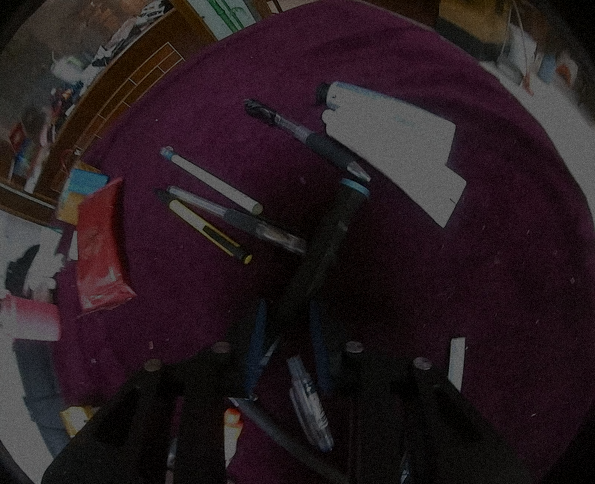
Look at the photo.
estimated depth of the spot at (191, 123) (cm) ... 20.4
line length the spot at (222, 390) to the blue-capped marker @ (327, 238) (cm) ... 8.4
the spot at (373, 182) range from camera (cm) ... 12.7
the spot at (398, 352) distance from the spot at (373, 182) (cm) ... 9.8
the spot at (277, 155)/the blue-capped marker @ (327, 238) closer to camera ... blue-capped marker @ (327, 238)
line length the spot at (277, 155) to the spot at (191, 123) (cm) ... 12.4
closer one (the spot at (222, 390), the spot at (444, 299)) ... spot at (222, 390)
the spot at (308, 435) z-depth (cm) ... 10.1
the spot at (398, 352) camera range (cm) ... 10.2
